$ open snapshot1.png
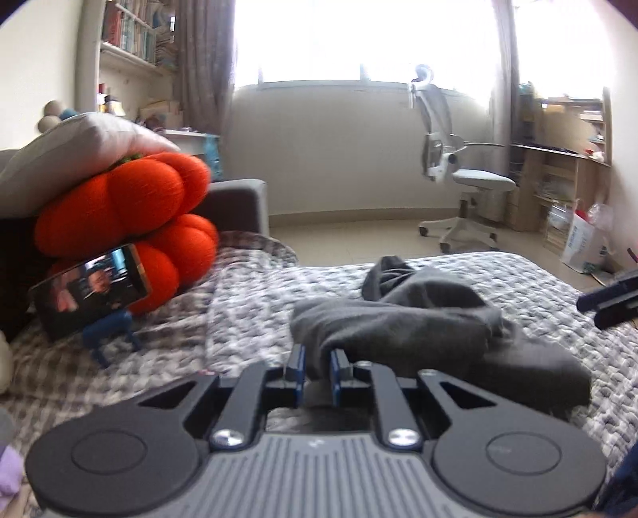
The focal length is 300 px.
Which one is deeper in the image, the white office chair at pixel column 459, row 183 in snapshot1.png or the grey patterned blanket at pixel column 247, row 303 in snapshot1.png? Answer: white office chair
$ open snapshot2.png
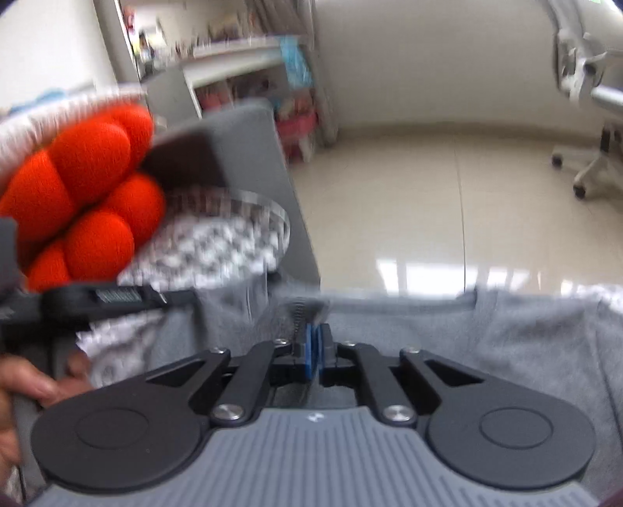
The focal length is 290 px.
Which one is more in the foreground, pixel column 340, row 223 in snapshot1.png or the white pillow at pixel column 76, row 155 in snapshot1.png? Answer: white pillow at pixel column 76, row 155 in snapshot1.png
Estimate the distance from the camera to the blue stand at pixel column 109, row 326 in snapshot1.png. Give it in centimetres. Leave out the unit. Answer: 29.9
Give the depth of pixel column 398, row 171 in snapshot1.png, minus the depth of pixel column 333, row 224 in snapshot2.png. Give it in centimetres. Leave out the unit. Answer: 107.1
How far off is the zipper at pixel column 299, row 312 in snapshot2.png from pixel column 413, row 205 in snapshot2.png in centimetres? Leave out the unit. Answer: 96.3
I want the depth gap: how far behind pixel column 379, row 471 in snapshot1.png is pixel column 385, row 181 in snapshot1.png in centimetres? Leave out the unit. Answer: 214.8
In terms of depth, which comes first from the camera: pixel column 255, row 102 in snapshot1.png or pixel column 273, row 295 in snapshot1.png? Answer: pixel column 273, row 295 in snapshot1.png
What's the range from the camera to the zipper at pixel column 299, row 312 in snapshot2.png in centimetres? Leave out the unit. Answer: 21.8
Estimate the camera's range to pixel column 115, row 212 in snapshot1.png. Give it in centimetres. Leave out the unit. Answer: 35.4
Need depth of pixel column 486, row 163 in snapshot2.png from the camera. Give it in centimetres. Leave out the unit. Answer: 117.7
